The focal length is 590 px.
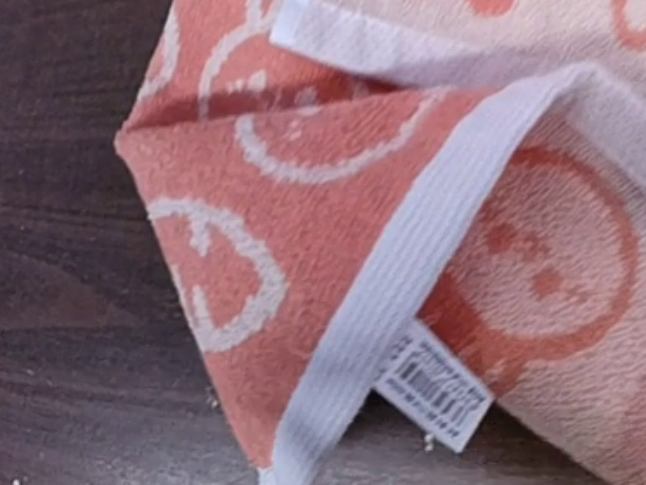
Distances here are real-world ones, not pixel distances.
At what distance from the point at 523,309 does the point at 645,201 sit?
39mm

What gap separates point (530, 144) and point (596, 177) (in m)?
0.017

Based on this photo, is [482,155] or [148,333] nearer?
[482,155]

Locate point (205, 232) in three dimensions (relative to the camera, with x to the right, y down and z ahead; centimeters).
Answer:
(-2.5, -0.2, 12.4)

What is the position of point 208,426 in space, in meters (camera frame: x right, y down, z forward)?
(-0.032, 0.053, 0.161)

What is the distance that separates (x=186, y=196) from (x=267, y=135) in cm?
2.3

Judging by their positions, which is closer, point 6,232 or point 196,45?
point 196,45

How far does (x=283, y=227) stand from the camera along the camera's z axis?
0.114m

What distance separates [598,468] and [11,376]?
0.184m

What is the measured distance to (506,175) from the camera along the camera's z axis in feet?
0.429

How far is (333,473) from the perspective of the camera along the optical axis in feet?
0.493

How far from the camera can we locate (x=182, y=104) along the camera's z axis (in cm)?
15.3

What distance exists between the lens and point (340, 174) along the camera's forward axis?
4.42 inches

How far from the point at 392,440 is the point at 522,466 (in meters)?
0.035

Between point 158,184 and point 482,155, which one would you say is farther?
point 158,184

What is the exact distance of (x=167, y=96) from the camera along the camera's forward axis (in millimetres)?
154

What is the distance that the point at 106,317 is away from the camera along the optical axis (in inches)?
6.76

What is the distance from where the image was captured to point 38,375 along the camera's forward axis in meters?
0.180

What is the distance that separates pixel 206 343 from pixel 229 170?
0.126 ft

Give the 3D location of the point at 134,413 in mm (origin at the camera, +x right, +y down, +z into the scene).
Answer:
(-56, 53, 168)

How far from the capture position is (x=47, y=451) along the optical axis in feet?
0.585

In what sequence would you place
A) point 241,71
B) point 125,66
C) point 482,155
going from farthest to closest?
point 125,66 > point 241,71 > point 482,155

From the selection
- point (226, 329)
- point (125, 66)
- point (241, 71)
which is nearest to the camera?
point (226, 329)
